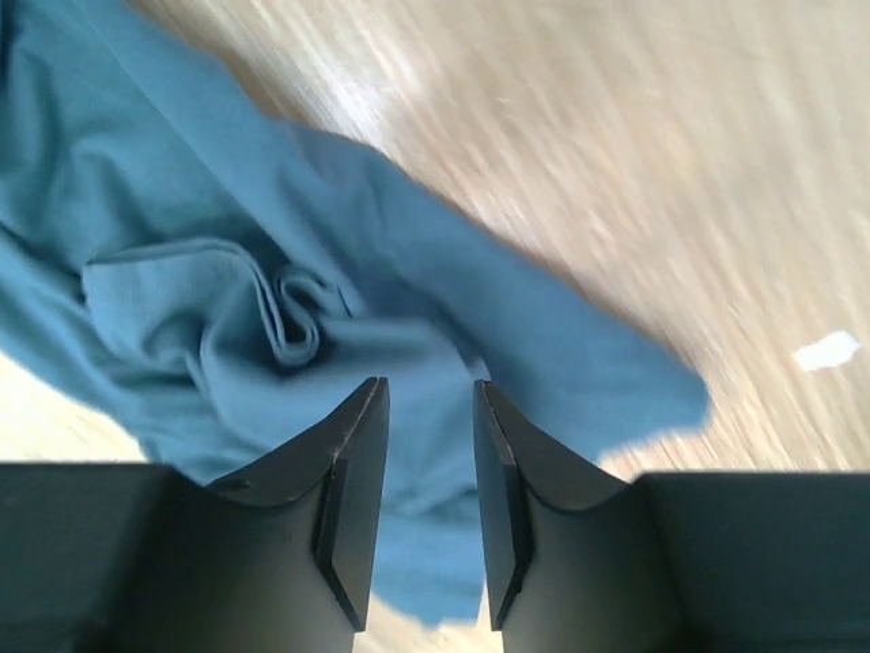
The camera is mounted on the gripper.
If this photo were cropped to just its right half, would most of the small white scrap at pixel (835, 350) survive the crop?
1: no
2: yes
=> 2
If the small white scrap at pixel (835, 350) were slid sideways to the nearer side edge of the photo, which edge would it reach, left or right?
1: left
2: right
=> 2
